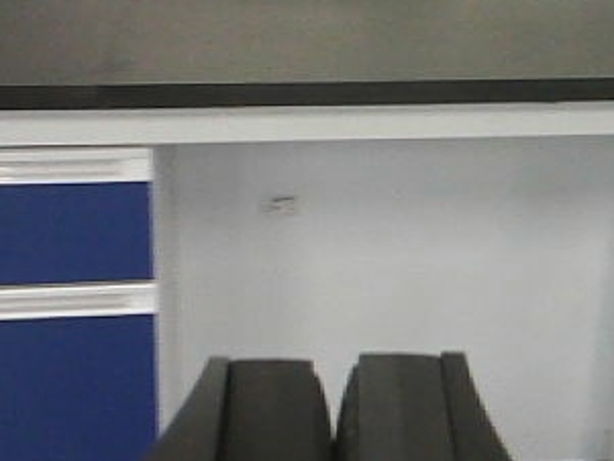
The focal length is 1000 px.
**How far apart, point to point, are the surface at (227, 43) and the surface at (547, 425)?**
83.6 cm

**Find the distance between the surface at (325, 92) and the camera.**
93.4 cm

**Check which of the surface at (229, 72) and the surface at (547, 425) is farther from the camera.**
The surface at (547, 425)

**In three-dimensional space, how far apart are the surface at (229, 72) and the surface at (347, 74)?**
11.2 cm

